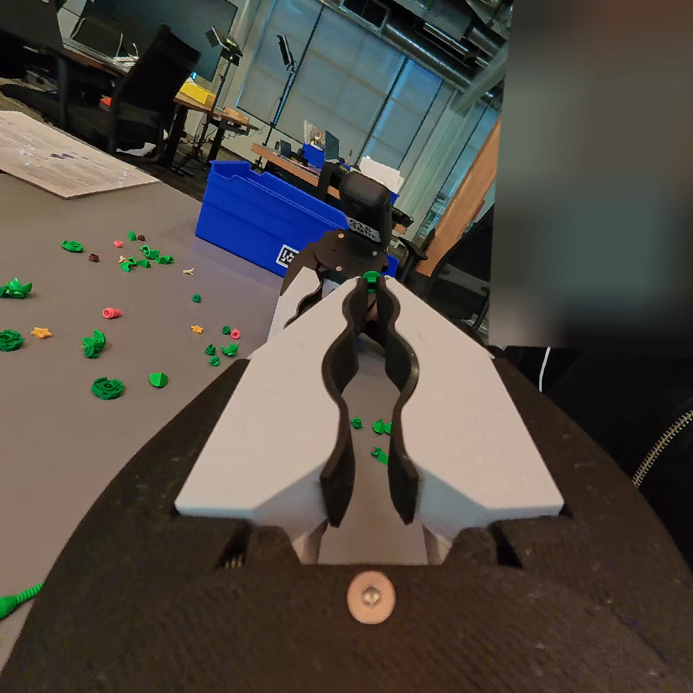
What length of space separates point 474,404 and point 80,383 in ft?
0.818

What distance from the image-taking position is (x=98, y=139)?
1927mm

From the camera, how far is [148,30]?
4.990 meters

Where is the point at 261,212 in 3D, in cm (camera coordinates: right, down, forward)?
(-11.0, -18.2, 53.8)

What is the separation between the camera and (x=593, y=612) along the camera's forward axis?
4.8cm

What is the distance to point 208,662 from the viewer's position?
48mm

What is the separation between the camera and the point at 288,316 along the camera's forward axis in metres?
0.368

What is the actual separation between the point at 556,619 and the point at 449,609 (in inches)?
0.50

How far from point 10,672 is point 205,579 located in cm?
2.3

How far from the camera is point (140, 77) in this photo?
185.8 cm

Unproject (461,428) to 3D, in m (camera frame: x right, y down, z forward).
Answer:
(0.023, 0.016, 0.078)

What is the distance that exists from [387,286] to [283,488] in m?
0.074

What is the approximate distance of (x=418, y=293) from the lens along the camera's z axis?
2.010 meters

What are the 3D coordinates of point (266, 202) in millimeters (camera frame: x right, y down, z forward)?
(-102, -193, 530)

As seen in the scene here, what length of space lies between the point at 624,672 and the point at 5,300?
357mm

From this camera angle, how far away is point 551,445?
0.240 feet

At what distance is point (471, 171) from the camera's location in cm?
272.1
